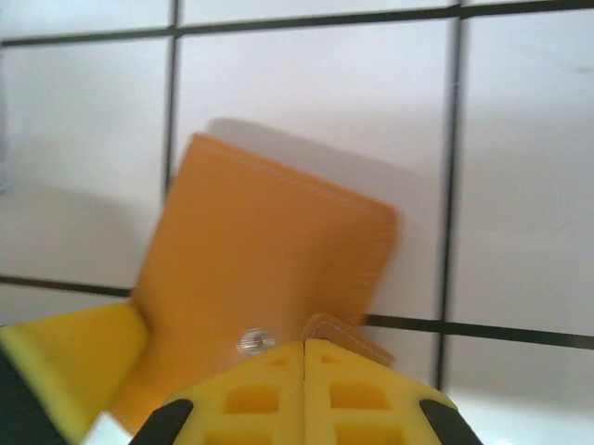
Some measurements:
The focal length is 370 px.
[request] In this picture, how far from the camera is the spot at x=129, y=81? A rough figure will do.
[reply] 14 centimetres
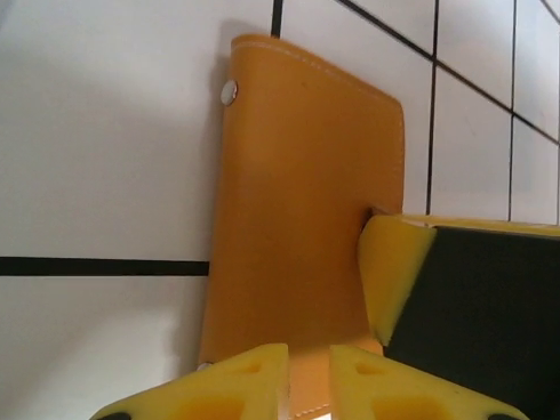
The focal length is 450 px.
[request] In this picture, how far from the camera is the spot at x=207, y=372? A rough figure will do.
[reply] 8 centimetres
